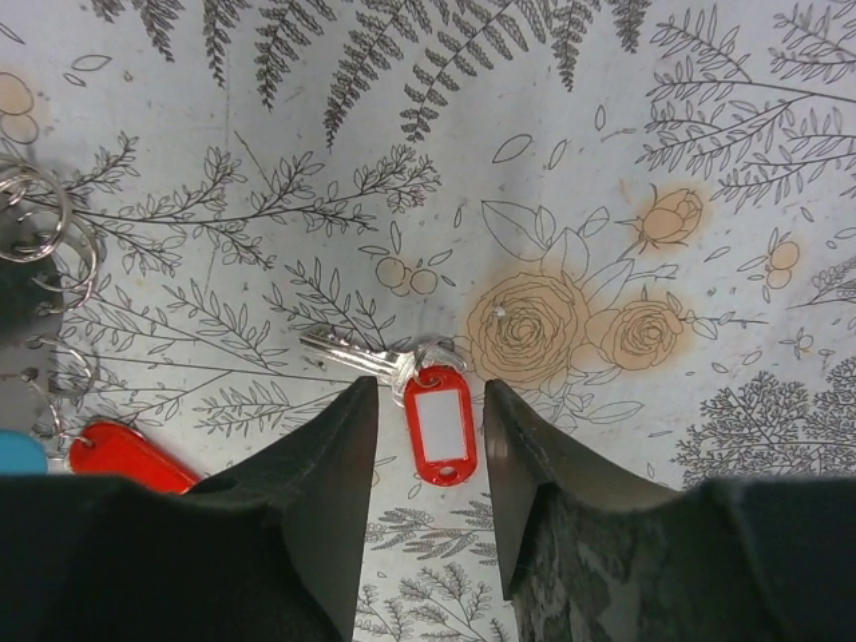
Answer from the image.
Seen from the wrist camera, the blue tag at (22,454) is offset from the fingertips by 117 millimeters to the left.
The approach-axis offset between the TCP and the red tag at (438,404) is 10 millimeters.
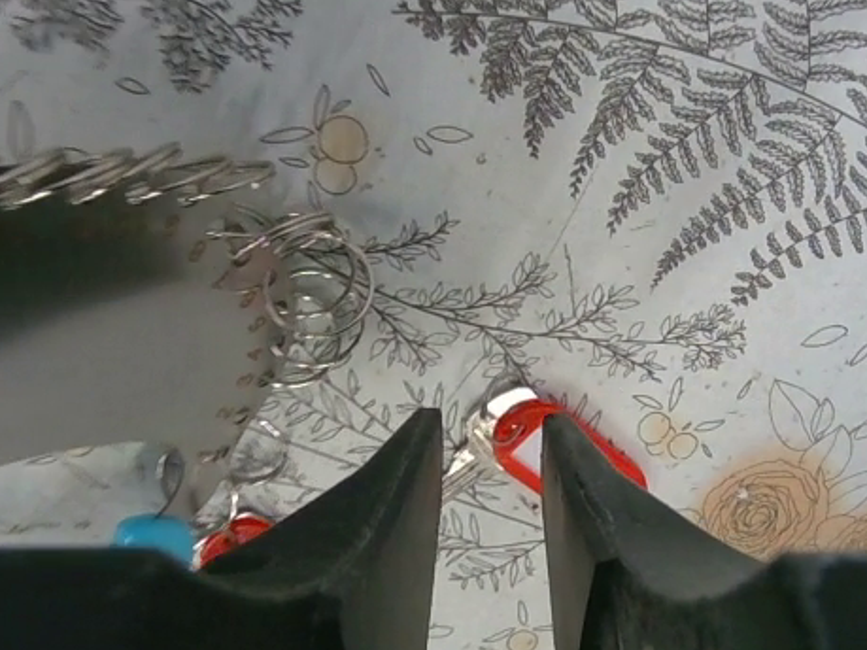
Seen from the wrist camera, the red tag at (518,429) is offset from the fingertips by 7 millimeters to the right.
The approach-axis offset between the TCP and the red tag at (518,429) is 17 millimeters.
